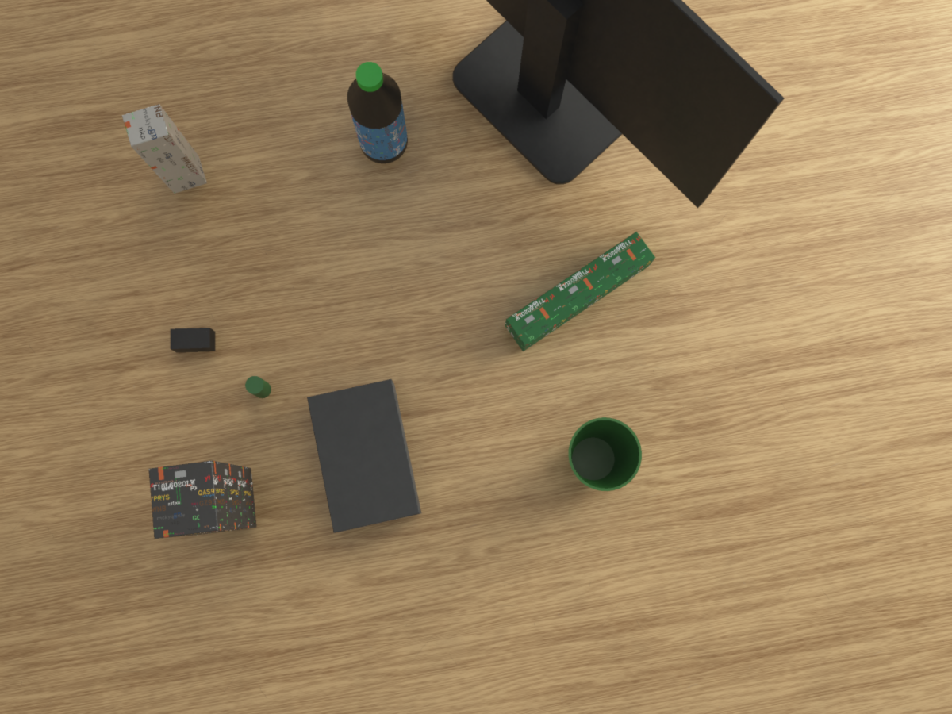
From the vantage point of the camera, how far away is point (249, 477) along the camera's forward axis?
1.228 meters

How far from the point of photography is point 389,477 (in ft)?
3.908

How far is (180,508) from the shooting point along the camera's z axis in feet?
3.422

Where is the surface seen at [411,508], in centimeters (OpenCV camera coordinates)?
(-7.7, 18.2, 118.6)

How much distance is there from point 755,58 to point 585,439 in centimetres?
56.5

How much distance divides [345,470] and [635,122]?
1.760 feet

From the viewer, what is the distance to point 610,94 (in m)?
1.163

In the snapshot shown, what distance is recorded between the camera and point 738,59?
901 mm

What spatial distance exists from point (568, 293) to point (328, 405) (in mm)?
327

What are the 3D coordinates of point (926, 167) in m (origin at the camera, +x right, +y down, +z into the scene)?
(0.597, -0.251, 1.315)

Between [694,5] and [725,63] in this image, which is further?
[694,5]

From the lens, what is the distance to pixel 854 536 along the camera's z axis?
1241 mm

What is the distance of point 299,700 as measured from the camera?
120.3 centimetres

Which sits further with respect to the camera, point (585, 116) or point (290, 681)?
point (585, 116)

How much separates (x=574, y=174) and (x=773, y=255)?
0.280 m

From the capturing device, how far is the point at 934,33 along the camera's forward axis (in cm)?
134.4

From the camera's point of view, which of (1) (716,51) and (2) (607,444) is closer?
(1) (716,51)
